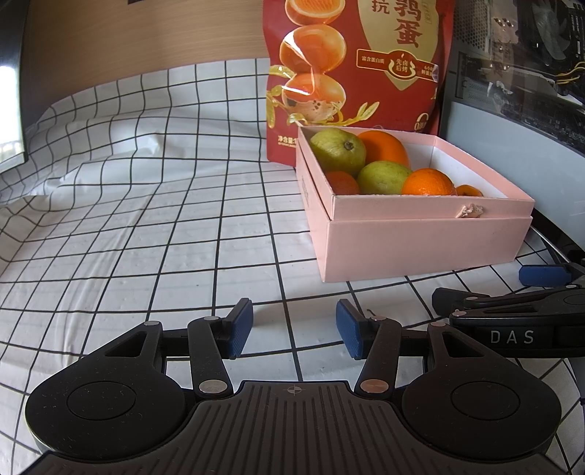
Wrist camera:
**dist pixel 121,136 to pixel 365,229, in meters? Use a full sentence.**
Pixel 121,136 and pixel 365,229 are 0.368m apart.

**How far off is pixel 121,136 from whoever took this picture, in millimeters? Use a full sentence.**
The camera sees pixel 121,136 at a depth of 325mm.

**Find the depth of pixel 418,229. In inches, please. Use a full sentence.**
From the viewpoint of this photo, pixel 418,229 is 6.6in away.

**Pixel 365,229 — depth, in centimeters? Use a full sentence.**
Pixel 365,229 lies at roughly 16.6cm from the camera.

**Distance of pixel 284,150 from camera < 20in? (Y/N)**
Y

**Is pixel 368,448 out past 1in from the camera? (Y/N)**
Y

